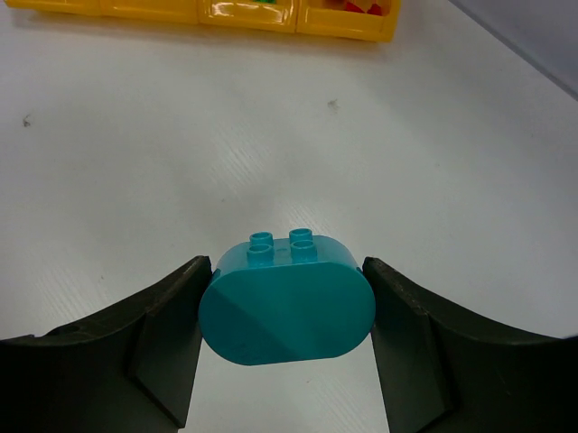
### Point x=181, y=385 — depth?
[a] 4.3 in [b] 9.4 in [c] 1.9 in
[a] 4.3 in

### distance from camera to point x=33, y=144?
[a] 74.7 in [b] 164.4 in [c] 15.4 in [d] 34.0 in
[c] 15.4 in

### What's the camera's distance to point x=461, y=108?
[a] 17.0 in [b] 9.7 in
[a] 17.0 in

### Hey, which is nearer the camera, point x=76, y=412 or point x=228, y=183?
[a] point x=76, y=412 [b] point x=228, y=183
[a] point x=76, y=412

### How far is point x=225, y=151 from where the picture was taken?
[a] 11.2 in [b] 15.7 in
[b] 15.7 in

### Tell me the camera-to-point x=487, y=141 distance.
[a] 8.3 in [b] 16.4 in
[b] 16.4 in

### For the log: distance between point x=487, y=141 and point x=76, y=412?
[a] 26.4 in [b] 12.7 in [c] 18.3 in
[c] 18.3 in

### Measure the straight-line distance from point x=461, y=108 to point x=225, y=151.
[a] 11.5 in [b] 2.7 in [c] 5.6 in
[a] 11.5 in

